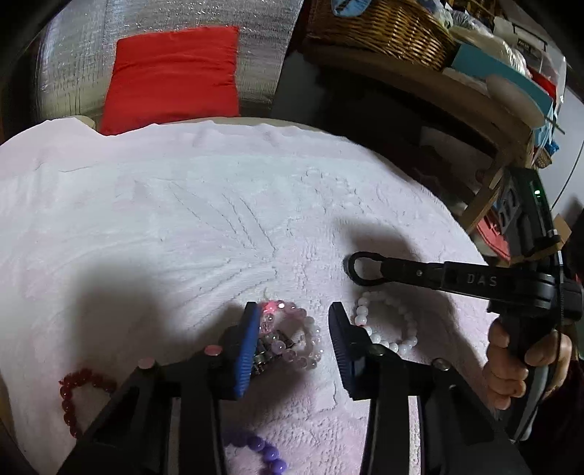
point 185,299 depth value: 13.6 centimetres
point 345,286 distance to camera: 18.2 centimetres
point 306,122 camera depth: 88.8 centimetres
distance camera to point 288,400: 11.2 centimetres
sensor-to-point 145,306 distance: 12.4 centimetres
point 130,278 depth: 13.3 centimetres
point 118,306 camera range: 11.6 centimetres
